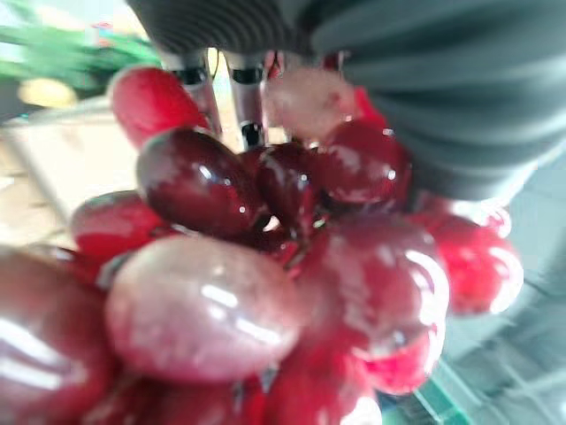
**distance camera the surface at 348,173
(Unit: inches)**
About 2.8 inches.

**I'm wondering how far the surface at 358,112 is from the surface at 88,246. (Unit: inches)**
About 3.5 inches.

**Determine the additional camera distance of the surface at 358,112 over the surface at 294,33. (Unit: inches)**
About 0.9 inches.

**Now determine: the surface at 212,19 or the surface at 243,102, which is farther from the camera?**
The surface at 243,102.

**What depth does the camera see the surface at 88,246 at, in inches?**
About 3.0 inches.

**distance from camera to the surface at 316,106, in inches?**
About 3.7 inches.

**Report the point-to-point distance between the surface at 316,106 and the surface at 348,173. (Unit: inches)**
About 1.4 inches.

